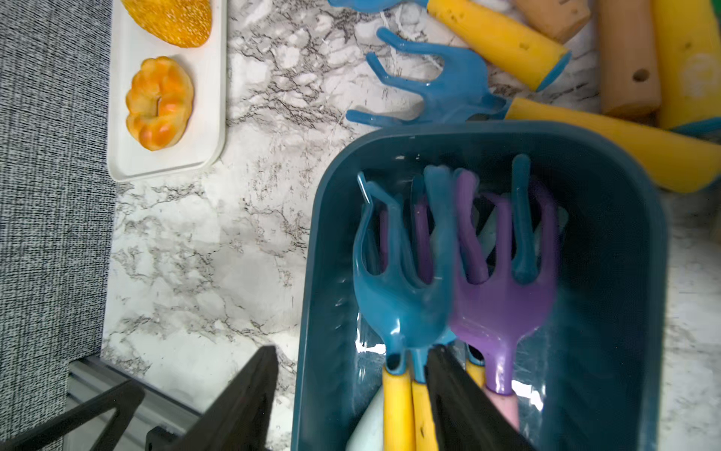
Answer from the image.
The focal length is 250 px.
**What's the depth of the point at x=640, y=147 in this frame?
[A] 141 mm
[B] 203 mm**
A

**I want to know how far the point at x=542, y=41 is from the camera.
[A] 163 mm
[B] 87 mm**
A

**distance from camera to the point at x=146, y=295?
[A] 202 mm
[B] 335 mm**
B

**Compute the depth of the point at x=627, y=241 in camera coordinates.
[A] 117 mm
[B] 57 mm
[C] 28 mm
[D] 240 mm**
A

